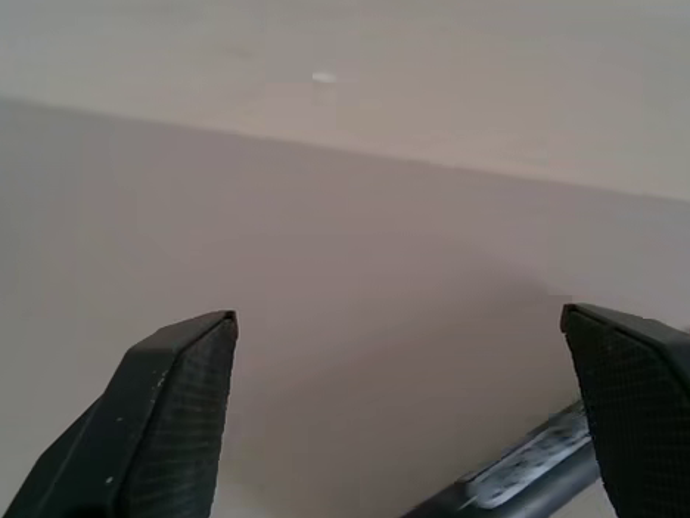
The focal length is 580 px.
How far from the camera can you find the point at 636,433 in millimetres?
75

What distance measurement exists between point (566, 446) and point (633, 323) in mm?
97

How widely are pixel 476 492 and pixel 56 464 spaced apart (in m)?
0.126

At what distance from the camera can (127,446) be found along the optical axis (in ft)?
0.200

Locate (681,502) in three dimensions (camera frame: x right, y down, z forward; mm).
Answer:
(39, 28, 65)

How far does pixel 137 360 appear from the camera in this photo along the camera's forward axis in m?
0.075

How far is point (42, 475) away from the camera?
0.060 m

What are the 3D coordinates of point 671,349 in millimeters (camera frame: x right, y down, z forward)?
(42, 12, 73)

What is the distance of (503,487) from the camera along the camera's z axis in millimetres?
159

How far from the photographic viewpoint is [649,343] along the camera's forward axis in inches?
2.96

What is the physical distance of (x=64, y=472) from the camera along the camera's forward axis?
0.060 meters

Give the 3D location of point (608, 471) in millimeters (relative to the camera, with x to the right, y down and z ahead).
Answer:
(39, 31, 83)

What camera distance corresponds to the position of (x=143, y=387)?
0.226 feet

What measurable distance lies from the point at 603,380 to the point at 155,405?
0.210ft

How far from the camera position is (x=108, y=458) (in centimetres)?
6.0
